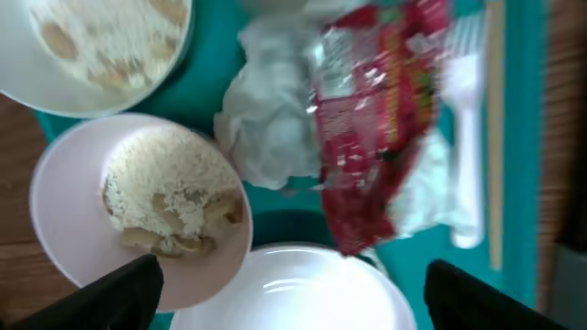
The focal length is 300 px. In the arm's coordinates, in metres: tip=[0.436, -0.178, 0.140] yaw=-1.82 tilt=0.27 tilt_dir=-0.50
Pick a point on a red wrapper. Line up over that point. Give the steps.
Red wrapper: at (381, 119)
Where the gripper would land: (281, 182)
Error right in the picture ≈ 0.054 m
Error up in the picture ≈ 0.045 m
Picture right, in the arm's axes = (cos(yaw), sin(yaw)) = (cos(-1.82), sin(-1.82)) = (-0.247, -0.969)
Picture up, in the arm's axes = (-sin(yaw), cos(yaw)) = (0.969, -0.247)
Move = error right × picture right + error up × picture up = 0.054 × (-0.247, -0.969) + 0.045 × (0.969, -0.247) = (0.030, -0.063) m
Goal = tip + move = (0.436, -0.178) + (0.030, -0.063) = (0.466, -0.241) m
Length of the move = √(0.030² + (-0.063)²) = 0.070 m
Already lined up (within 0.02 m)? 0.070 ≥ 0.02, so no
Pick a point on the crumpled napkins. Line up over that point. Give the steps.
Crumpled napkins: at (271, 124)
Where the gripper would land: (281, 182)
Error right in the picture ≈ -0.007 m
Error up in the picture ≈ 0.041 m
Picture right, in the arm's axes = (cos(yaw), sin(yaw)) = (cos(-1.82), sin(-1.82)) = (-0.247, -0.969)
Picture up, in the arm's axes = (-sin(yaw), cos(yaw)) = (0.969, -0.247)
Move = error right × picture right + error up × picture up = -0.007 × (-0.247, -0.969) + 0.041 × (0.969, -0.247) = (0.041, -0.003) m
Goal = tip + move = (0.436, -0.178) + (0.041, -0.003) = (0.477, -0.181) m
Length of the move = √(0.041² + (-0.003)²) = 0.041 m
Already lined up (within 0.02 m)? 0.041 ≥ 0.02, so no
